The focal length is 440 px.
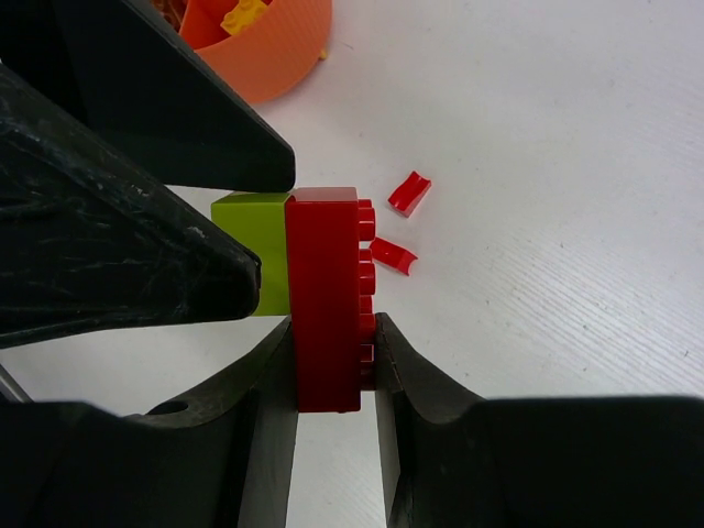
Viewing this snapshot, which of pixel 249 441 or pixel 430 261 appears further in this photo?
pixel 430 261

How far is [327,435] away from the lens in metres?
0.322

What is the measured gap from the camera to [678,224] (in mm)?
283

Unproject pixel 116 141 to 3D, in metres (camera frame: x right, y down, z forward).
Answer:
(-0.067, -0.035, 0.120)

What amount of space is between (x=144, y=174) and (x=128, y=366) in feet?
1.178

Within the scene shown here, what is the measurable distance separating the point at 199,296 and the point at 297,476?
11.28 inches

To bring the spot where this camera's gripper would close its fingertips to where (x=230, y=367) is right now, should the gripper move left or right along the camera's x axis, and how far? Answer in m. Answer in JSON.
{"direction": "left", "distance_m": 0.022}

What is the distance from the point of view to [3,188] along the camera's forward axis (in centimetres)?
6.5

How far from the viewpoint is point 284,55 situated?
0.315 meters

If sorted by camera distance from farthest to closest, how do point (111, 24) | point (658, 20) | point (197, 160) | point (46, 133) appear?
point (658, 20) → point (197, 160) → point (111, 24) → point (46, 133)

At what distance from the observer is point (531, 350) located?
0.295 m

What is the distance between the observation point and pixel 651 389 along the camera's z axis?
27.3 centimetres

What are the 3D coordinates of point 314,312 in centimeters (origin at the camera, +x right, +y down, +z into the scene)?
(-1.1, 1.3, 12.1)

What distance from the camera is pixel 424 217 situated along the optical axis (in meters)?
0.327

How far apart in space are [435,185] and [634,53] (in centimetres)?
16.7

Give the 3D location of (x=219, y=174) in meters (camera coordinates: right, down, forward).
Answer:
(-0.040, -0.027, 0.128)

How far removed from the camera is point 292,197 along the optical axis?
12.1 centimetres

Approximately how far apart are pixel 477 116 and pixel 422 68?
2.40 inches

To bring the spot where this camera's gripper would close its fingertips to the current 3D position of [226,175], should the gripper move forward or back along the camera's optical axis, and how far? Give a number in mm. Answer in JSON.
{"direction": "back", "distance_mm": 21}

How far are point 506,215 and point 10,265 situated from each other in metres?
0.294

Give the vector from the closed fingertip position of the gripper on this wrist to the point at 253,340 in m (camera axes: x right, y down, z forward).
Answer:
(-0.076, 0.039, 0.199)

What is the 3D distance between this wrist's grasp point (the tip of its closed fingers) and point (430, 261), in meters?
0.184

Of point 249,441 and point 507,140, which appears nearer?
point 249,441

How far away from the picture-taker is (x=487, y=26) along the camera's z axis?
1.104ft

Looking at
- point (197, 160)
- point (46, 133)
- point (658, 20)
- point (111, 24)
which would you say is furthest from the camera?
point (658, 20)

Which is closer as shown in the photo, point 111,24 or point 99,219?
point 99,219
